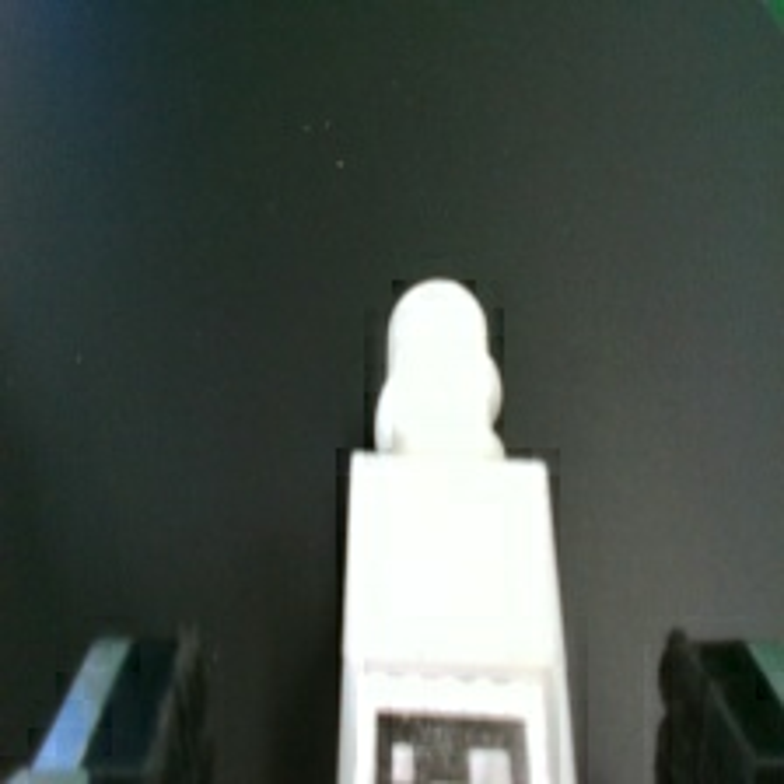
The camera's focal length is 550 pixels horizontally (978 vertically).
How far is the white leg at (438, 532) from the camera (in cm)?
8.0
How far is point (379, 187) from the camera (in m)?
0.150
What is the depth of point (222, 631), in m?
0.108
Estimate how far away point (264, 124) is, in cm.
15.7
